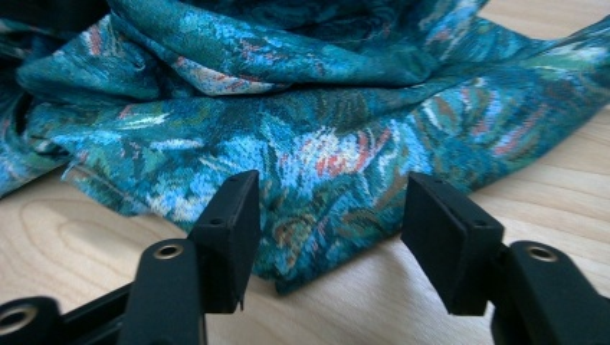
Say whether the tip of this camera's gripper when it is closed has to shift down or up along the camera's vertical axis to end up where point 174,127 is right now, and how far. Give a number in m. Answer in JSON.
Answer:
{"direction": "up", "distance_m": 0.024}

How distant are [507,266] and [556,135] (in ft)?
0.321

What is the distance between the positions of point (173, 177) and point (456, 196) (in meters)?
0.080

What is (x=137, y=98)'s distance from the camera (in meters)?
0.130

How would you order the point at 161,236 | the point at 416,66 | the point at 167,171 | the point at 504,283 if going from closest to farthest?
the point at 504,283 < the point at 167,171 < the point at 161,236 < the point at 416,66

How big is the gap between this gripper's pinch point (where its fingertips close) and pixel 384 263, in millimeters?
33

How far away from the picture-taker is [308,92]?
5.13 inches

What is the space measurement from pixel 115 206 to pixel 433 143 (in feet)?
0.374

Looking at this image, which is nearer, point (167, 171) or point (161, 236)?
point (167, 171)

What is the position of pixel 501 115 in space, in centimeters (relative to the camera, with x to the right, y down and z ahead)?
(7.9, -2.3, 12.4)

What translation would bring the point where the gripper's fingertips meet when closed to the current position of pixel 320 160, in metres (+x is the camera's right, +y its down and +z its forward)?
(-0.003, -0.011, 0.006)

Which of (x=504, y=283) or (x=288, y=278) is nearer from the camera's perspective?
(x=504, y=283)

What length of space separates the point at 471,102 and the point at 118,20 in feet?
0.462

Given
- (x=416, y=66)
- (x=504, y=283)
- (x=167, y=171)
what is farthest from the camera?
(x=416, y=66)

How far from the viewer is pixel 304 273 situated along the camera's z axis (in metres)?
0.106

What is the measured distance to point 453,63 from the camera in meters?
0.149

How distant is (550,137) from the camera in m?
0.128

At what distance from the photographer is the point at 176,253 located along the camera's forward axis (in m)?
0.062

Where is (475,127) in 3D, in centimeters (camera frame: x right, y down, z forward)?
(6.8, -1.8, 12.3)

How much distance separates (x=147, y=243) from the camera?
119 millimetres

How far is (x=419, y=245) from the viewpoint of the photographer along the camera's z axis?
0.084 m

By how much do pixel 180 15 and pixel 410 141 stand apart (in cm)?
9.6

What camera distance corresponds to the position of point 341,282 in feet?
0.359

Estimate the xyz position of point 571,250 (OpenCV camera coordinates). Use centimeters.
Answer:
(9.8, 2.9, 11.4)

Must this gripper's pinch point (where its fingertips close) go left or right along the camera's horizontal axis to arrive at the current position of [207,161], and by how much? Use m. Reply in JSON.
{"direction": "left", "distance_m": 0.039}

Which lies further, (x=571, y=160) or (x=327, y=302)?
(x=571, y=160)

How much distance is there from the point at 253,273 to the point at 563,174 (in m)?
0.133
